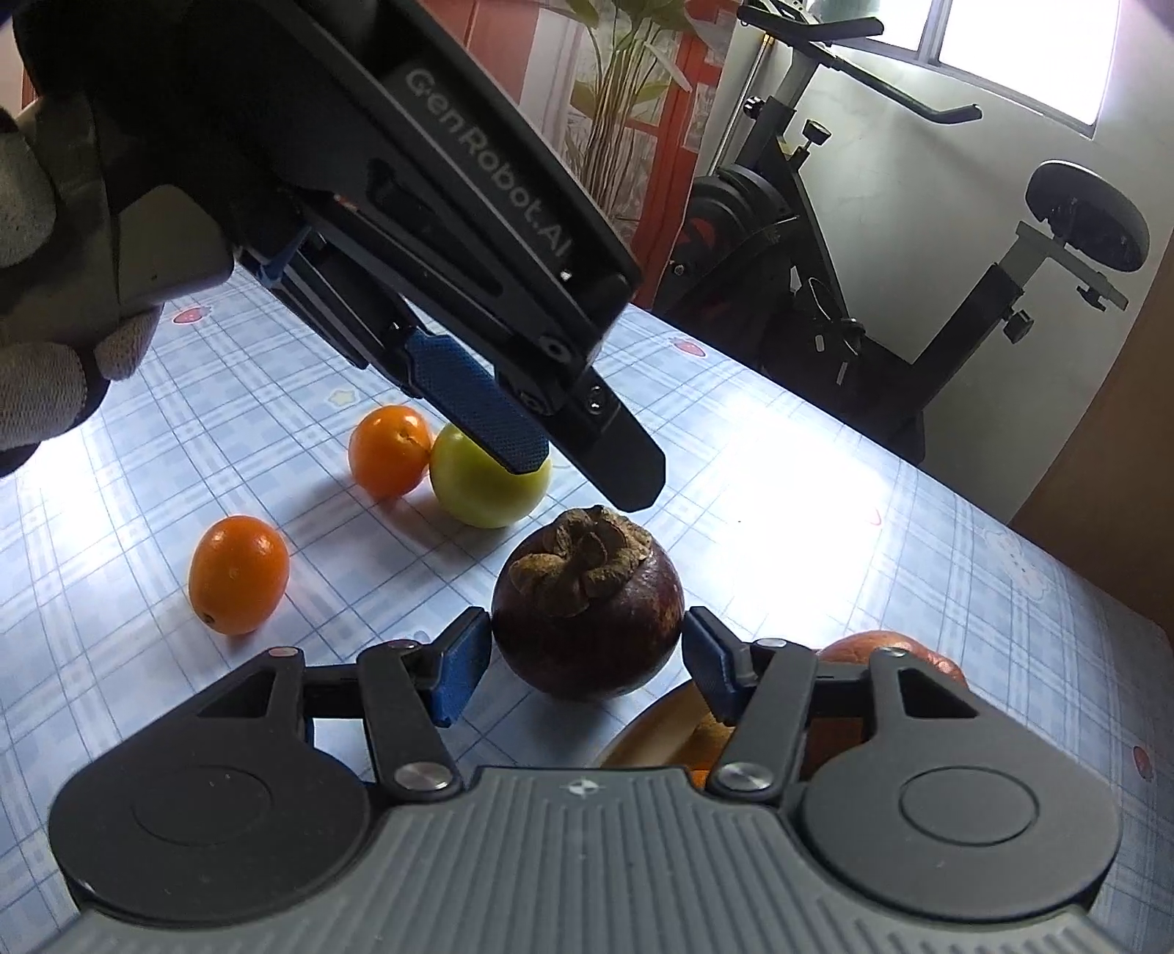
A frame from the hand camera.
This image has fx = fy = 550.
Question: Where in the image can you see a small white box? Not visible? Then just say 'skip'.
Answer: skip

Question: how far away is the exercise bike seen at <957, 328> from the camera in this shot
Use cm. Not visible? Then just say 'skip'.
Answer: 68.4 cm

Question: Locate a dark purple mangosteen and estimate the distance from the camera (cm). Not visible? Then just say 'skip'.
Answer: <588, 610>, 11.8 cm

Question: What's the distance from my viewpoint to the small oval orange seen at <239, 562> (cm)? Not visible? Then just say 'skip'.
Answer: 14.3 cm

Question: What's the depth to the wooden bowl (cm)? Not visible? Then just say 'skip'.
Answer: 13.4 cm

